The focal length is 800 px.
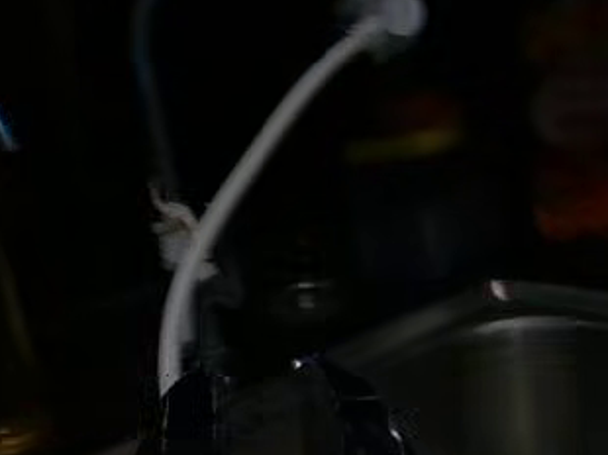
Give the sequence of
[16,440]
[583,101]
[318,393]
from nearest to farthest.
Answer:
[318,393] < [16,440] < [583,101]

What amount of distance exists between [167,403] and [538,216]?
2.215 feet

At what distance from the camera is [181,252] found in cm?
56.8

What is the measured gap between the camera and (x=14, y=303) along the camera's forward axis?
0.489 meters

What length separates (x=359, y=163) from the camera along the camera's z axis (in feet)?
2.345

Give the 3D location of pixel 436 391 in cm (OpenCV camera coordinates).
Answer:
(10.1, 12.7, 62.4)

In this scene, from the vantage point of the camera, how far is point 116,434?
0.515m

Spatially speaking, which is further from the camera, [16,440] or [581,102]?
[581,102]

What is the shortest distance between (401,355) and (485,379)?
7.4cm

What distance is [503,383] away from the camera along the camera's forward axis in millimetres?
638

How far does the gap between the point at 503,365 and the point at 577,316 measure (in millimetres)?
68

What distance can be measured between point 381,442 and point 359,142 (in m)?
0.639

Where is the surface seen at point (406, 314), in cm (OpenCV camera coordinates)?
(8.1, 7.1, 65.3)

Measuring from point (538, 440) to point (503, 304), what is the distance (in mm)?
113

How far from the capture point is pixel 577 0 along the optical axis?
697mm

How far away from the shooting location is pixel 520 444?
25.40 inches

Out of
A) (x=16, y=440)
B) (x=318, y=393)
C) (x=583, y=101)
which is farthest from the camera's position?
(x=583, y=101)

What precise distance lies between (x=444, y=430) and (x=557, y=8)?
359 mm

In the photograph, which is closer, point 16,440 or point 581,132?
point 16,440

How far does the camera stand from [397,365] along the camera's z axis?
0.608 metres

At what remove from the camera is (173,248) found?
0.569m

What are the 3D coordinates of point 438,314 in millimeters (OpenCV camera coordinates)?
(108, 72, 662)

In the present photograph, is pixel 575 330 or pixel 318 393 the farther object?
pixel 575 330
